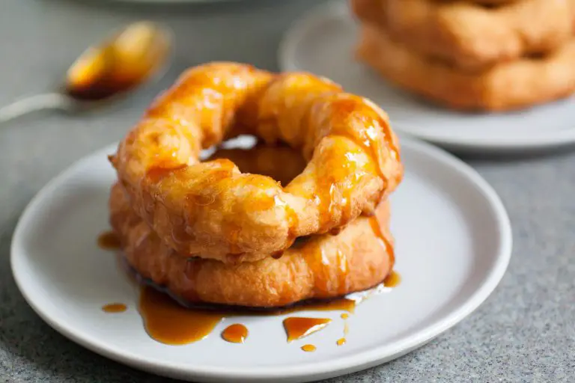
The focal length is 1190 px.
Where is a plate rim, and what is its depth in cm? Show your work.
Position in the image: (302, 369)
Edges: (36, 309), (500, 279)
Span in pixels = sqrt((500 - 36)^2 + (309 - 279)^2) = 465 px
Real span ≈ 14.8 cm
Depth = focal length * real span / span in pixels = 1190 * 14.8 / 465 = 37.9 cm
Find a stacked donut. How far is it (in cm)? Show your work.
Position in the image: (253, 206)
Edges: (111, 188), (394, 188)
Span in pixels = 394 - 111 = 283 px
Real span ≈ 9.5 cm
Depth = focal length * real span / span in pixels = 1190 * 9.5 / 283 = 39.9 cm
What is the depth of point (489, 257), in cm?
41.8
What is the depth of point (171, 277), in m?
0.40
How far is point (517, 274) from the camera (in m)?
0.45
